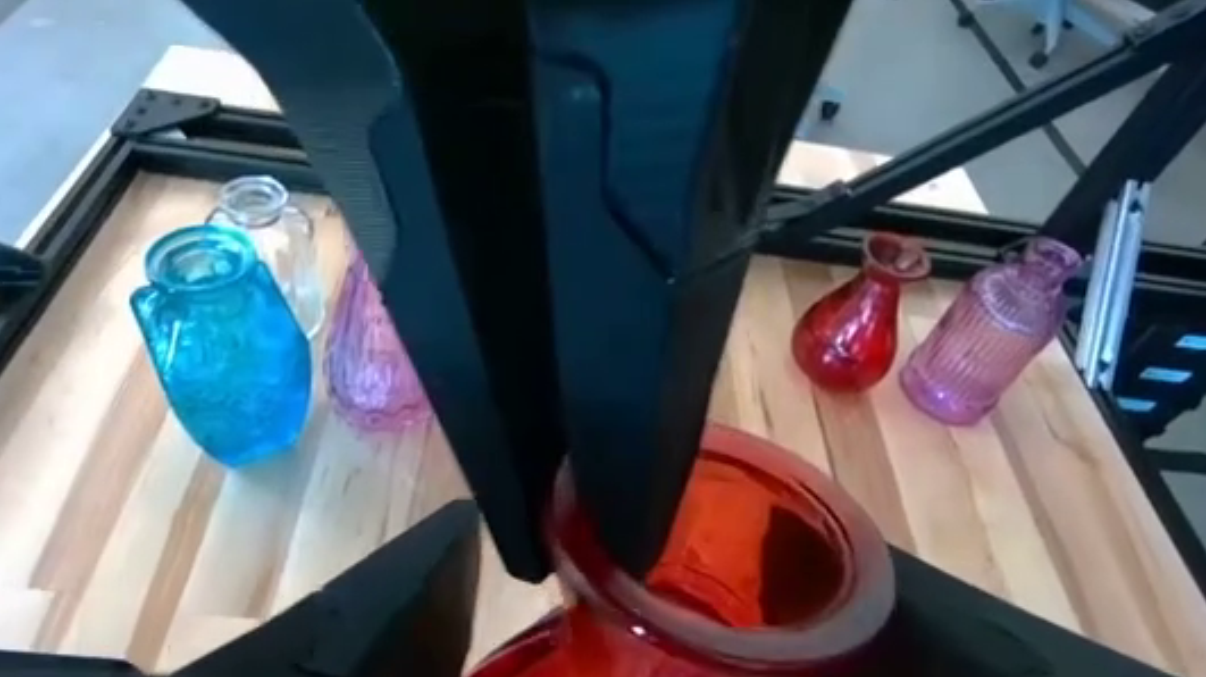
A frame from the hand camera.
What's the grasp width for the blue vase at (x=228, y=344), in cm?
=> 6.6 centimeters.
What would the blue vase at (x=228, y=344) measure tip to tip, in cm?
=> 12.3 centimeters.
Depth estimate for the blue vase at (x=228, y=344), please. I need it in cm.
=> 33.9 centimeters.
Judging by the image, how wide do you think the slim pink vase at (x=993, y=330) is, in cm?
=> 5.7 centimeters.
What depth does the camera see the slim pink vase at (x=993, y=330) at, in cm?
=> 46.1 centimeters.
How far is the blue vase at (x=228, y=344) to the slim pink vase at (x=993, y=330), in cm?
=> 44.2 centimeters.
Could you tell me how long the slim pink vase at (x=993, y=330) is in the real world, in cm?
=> 13.1 centimeters.
